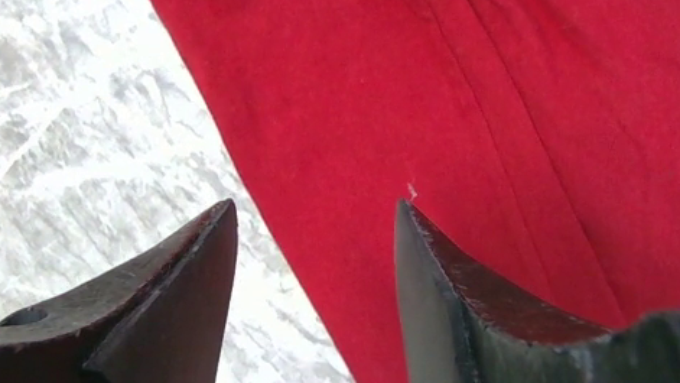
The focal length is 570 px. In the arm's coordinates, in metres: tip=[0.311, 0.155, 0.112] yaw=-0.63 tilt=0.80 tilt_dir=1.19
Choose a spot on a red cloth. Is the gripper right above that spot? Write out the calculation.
Red cloth: at (497, 12)
Spot straight below the gripper: (378, 165)
Error right in the picture ≈ 0.046 m
Error up in the picture ≈ 0.062 m
Picture right, in the arm's axes = (cos(yaw), sin(yaw)) = (cos(-0.63), sin(-0.63)) = (0.808, -0.589)
Picture up, in the arm's axes = (-sin(yaw), cos(yaw)) = (0.589, 0.808)
Move = error right × picture right + error up × picture up = 0.046 × (0.808, -0.589) + 0.062 × (0.589, 0.808) = (0.074, 0.023) m
Goal = tip + move = (0.311, 0.155) + (0.074, 0.023) = (0.385, 0.178) m
Distance to move = √(0.074² + 0.023²) = 0.077 m
Lined up (within 0.02 m)? 0.077 ≥ 0.02, so no
